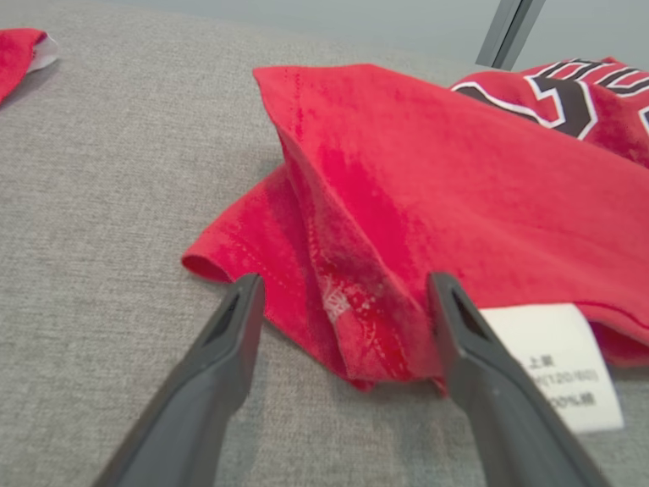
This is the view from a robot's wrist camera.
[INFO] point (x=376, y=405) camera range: 12.3 centimeters.
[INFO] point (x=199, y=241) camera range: 13.9 centimeters.
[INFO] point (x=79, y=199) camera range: 16.1 centimeters.
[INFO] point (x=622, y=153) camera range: 17.8 centimeters.
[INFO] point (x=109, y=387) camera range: 11.8 centimeters.
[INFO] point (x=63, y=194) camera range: 16.2 centimeters.
